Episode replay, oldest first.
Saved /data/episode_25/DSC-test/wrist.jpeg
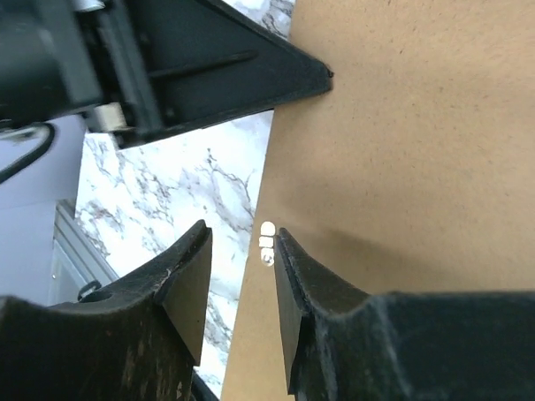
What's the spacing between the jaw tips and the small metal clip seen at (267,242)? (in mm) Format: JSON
{"result_mm": 41}
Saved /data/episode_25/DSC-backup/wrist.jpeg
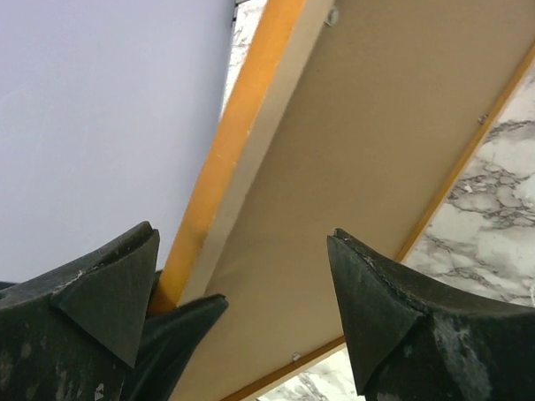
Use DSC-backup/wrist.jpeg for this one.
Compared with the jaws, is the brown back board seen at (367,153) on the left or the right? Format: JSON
{"result": "right"}
